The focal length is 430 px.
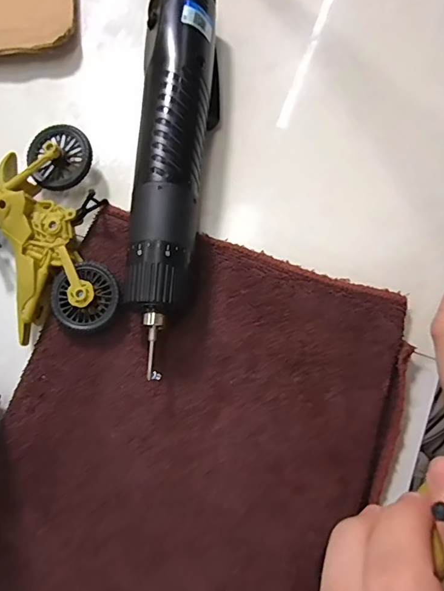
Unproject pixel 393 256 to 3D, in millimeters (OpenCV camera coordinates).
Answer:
(98, -22, 248)

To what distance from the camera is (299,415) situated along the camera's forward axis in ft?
0.714

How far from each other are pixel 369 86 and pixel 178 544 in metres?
0.284

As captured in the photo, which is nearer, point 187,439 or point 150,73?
point 187,439

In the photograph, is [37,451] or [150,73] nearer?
[37,451]

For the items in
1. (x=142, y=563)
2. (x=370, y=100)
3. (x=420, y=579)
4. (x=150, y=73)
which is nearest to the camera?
(x=420, y=579)

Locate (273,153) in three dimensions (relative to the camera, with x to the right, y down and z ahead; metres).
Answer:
(0.032, -0.087, 0.268)

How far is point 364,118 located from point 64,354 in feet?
0.741

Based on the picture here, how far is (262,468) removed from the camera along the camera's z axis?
0.215 metres

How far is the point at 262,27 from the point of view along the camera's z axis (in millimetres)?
282

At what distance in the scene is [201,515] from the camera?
21.0 cm

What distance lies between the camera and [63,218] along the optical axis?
0.765ft

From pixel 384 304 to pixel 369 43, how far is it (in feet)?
0.550

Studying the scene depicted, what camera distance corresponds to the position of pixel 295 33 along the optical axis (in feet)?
0.934

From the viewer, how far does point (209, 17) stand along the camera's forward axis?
9.89 inches

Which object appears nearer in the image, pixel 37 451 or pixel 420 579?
pixel 420 579

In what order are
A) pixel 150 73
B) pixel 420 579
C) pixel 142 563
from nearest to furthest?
pixel 420 579 → pixel 142 563 → pixel 150 73

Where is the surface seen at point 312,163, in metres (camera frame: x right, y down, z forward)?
(0.055, -0.080, 0.266)

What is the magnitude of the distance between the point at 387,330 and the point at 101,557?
18.7cm

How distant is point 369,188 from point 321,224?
0.116 feet

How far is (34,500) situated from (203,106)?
0.228 m

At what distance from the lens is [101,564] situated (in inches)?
8.00

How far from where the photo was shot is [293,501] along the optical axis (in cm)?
20.9
